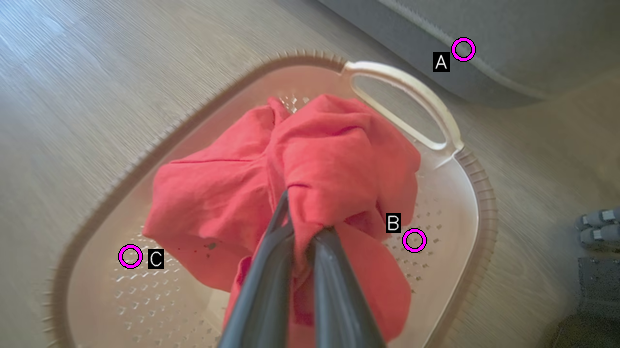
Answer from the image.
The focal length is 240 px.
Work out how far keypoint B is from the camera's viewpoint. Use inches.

9.3

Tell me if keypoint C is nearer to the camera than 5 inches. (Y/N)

N

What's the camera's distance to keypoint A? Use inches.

9.5

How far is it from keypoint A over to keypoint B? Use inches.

8.0

